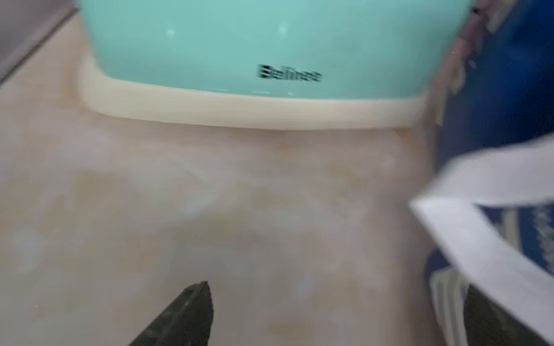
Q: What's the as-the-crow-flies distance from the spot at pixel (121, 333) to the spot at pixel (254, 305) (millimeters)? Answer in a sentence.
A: distance from the spot at pixel (121, 333) to the spot at pixel (254, 305) is roughly 65 mm
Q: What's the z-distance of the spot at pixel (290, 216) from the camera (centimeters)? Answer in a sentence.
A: In camera coordinates, the spot at pixel (290, 216) has a depth of 23.5 cm.
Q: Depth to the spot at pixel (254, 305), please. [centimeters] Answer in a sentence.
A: Relative to the camera, the spot at pixel (254, 305) sits at a depth of 20.8 cm.
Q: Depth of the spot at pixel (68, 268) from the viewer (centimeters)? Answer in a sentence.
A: The camera is separated from the spot at pixel (68, 268) by 20.9 cm.
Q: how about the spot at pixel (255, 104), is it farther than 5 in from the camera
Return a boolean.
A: True
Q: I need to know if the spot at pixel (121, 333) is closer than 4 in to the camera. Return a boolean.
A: False
